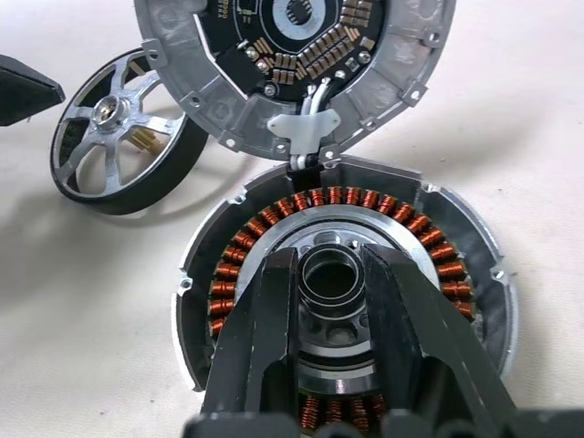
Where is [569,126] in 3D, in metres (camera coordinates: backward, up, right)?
(-0.157, 0.041, 0.124)

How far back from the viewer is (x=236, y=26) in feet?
0.341

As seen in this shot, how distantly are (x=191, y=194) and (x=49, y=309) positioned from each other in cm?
7.4

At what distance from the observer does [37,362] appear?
0.132 meters

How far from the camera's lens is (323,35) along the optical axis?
0.105 meters

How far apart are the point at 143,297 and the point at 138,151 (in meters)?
0.086

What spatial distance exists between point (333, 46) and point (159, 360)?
11.7 centimetres

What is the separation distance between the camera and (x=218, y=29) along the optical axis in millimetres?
104

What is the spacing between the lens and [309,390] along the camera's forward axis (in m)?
0.088

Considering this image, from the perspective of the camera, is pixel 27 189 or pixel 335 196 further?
pixel 27 189

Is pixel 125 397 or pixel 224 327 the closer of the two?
pixel 224 327

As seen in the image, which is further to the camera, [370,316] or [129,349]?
[129,349]

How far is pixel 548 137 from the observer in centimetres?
15.5

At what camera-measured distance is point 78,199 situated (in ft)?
0.540

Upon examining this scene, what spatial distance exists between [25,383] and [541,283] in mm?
184

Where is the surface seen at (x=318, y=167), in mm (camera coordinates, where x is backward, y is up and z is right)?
(-121, 17, 11)

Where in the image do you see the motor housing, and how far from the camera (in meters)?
(437, 246), 0.107 meters

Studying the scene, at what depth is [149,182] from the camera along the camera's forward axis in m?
0.158
